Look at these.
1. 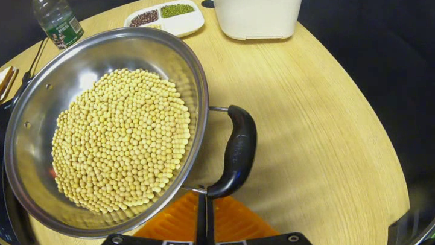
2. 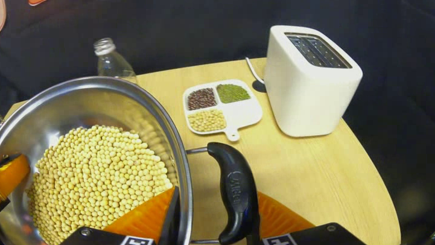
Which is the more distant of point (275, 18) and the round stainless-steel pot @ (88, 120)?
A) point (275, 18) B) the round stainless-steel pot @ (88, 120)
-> A
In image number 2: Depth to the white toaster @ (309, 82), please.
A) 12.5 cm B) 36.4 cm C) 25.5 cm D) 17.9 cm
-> C
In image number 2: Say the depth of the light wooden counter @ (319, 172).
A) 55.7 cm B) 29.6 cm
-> B
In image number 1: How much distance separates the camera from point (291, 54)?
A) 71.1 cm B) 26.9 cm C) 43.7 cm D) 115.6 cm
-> B
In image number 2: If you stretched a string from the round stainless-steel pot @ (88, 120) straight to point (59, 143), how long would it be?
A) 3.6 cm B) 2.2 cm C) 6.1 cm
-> C
